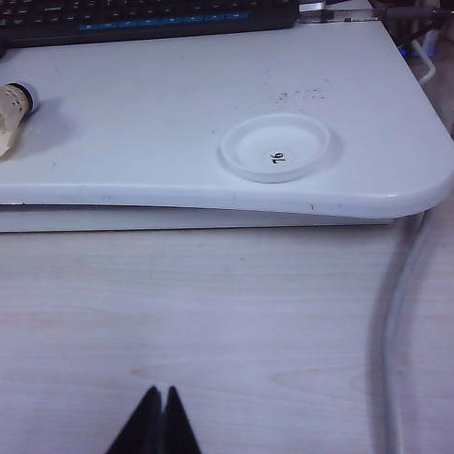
1. What's the remaining forward stroke to the disc @ (x=275, y=148)?
0.204 m along the approach axis.
2. Relative to where the hand is now, is the disc @ (x=275, y=148) left or right?
Right!
